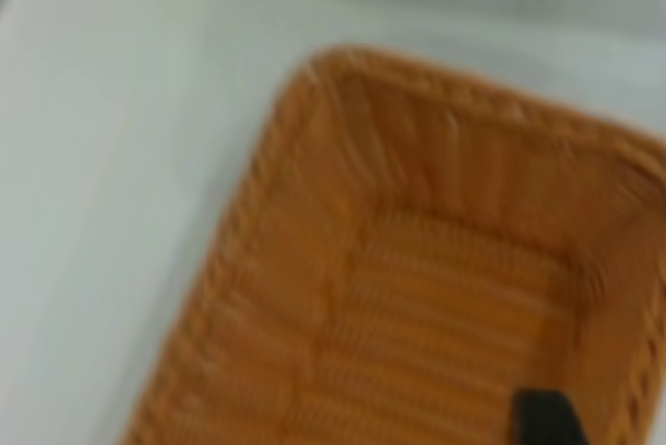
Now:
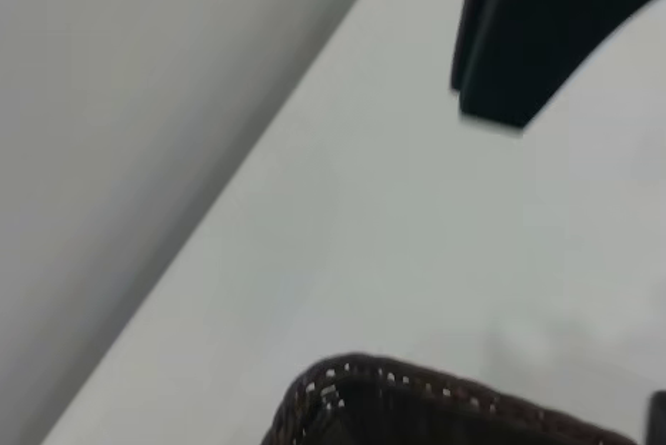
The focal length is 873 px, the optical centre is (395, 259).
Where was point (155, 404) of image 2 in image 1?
[49, 94]
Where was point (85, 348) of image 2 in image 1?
out of view
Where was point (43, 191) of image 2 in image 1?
out of view
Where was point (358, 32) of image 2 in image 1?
out of view
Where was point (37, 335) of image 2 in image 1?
out of view
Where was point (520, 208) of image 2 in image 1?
out of view
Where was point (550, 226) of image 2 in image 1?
out of view
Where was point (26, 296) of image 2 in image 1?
out of view
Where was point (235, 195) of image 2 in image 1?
out of view
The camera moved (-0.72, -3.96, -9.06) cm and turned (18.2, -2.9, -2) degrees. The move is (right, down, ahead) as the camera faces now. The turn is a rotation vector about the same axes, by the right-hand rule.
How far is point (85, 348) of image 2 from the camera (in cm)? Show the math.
Same point in image 1: out of view, so can't triangulate
Depth: about 79.6 cm
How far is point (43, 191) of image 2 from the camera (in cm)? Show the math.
Same point in image 1: out of view, so can't triangulate
Depth: about 71.6 cm
